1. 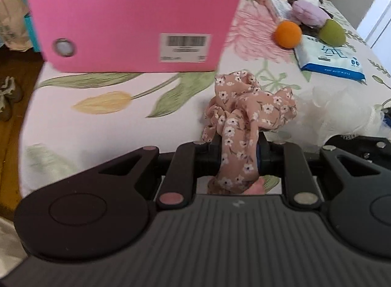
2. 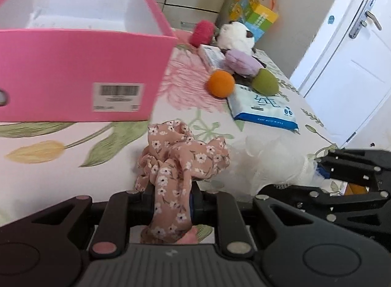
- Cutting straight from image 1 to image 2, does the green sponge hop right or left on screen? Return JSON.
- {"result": "left"}
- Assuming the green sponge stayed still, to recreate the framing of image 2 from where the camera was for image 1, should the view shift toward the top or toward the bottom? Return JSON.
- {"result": "toward the top"}
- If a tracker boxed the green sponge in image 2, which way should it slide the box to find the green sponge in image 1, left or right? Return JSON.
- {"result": "right"}
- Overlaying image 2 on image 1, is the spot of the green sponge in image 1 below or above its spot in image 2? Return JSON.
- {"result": "above"}
